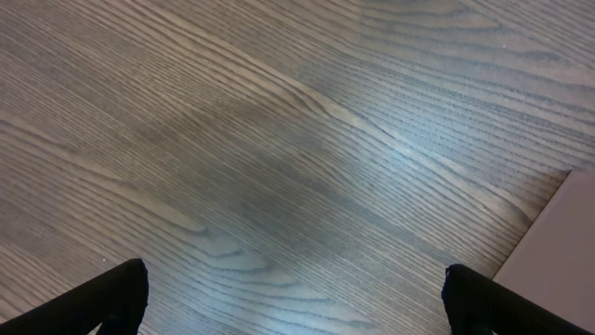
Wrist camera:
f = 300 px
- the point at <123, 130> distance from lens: 28.8 centimeters
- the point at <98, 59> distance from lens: 28.5 centimeters
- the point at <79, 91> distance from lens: 28.9 centimeters
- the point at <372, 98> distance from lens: 26.6 centimeters
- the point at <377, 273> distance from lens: 27.7 centimeters
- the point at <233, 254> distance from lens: 28.8 centimeters
